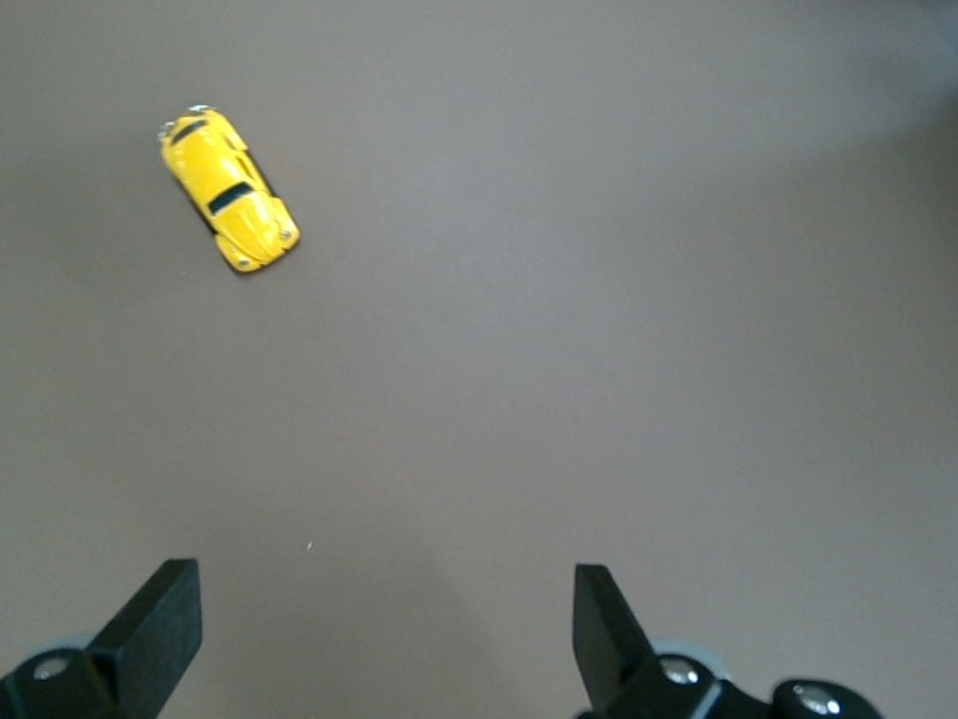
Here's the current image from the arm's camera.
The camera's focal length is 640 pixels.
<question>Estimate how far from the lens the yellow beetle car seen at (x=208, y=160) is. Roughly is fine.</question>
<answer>38 centimetres.</answer>
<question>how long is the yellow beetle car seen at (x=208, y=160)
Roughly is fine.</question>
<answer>10 centimetres.</answer>
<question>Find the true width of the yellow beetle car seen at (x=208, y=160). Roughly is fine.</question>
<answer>4 centimetres.</answer>
